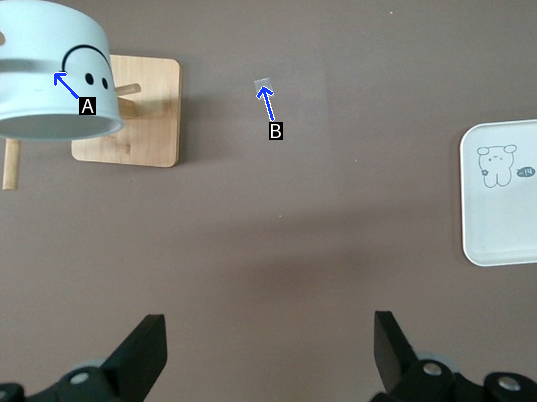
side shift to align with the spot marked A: left by 16.1 cm
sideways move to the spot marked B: left by 3.7 cm
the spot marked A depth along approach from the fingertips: 9.8 cm
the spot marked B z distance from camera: 52.7 cm
